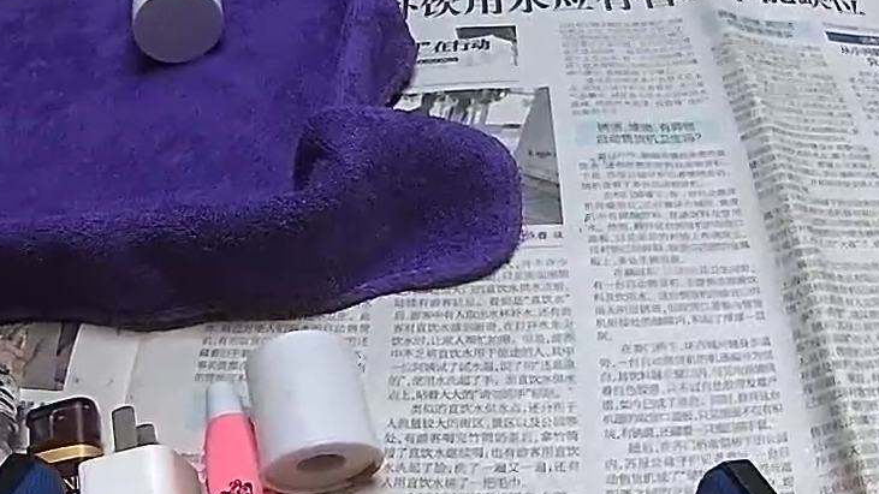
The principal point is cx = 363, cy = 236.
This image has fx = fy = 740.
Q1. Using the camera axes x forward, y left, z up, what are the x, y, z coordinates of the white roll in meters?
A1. (0.164, 0.015, -0.036)

